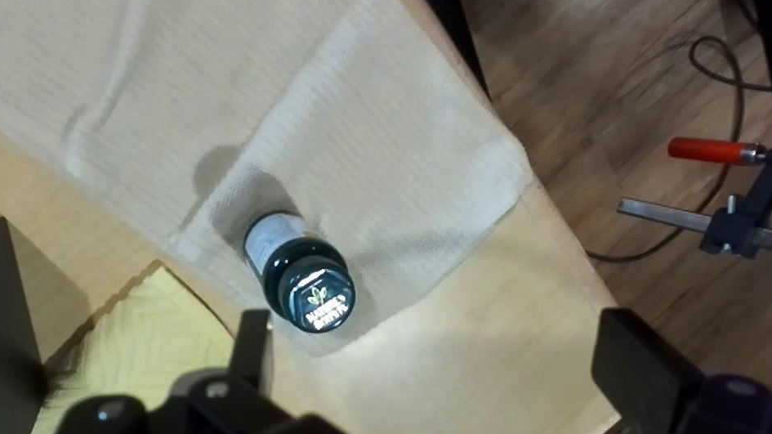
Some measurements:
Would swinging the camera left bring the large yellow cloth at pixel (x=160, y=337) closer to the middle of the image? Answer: yes
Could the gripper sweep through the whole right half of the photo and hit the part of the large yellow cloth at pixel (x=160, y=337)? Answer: no
